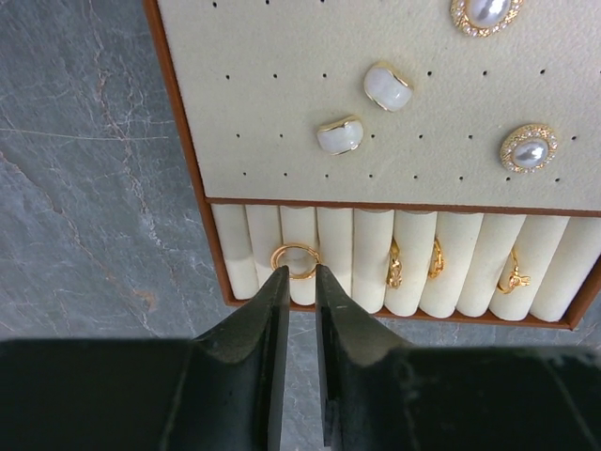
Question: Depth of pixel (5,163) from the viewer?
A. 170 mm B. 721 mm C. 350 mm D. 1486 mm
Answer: A.

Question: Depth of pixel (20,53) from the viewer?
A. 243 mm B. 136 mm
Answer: B.

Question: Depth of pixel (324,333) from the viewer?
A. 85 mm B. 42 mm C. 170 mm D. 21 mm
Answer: A.

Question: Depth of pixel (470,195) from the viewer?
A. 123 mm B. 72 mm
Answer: A.

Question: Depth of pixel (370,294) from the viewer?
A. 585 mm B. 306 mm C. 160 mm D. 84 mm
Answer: C.

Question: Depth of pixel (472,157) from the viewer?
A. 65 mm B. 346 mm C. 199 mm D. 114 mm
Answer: D.

